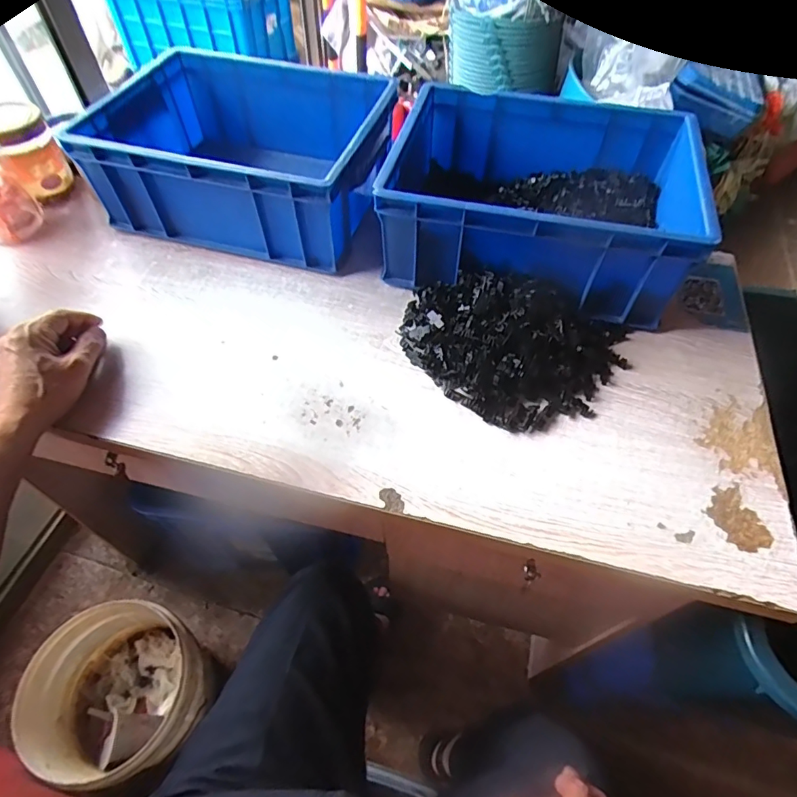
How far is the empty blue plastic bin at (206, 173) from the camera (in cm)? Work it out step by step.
Endpoints: (56, 135), (370, 197)
Physical size ≈ 42.7 cm
Apparent size = sqrt((370 - 56)^2 + (197 - 135)^2) = 320 px
Focal length ≈ 490 px
Distance = focal length * physical size / apparent size = 490 * 42.7 / 320 = 65.4 cm
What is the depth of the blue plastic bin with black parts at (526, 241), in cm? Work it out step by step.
Endpoints: (373, 189), (722, 230)
Physical size ≈ 42.7 cm
Apparent size = sqrt((722 - 373)^2 + (230 - 189)^2) = 351 px
Distance = focal length * physical size / apparent size = 490 * 42.7 / 351 = 59.6 cm
